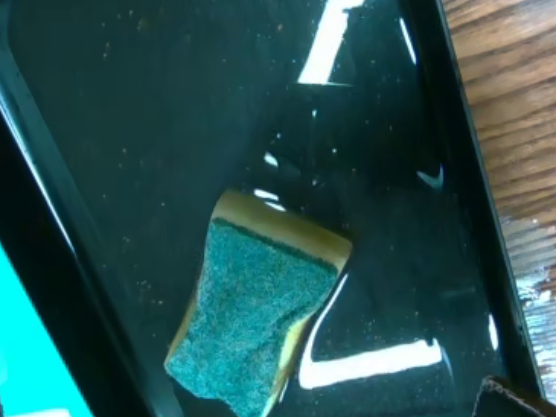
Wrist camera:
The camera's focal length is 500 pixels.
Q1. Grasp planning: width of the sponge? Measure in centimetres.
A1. 4.9 centimetres

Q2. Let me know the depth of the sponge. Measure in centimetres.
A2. 20.2 centimetres

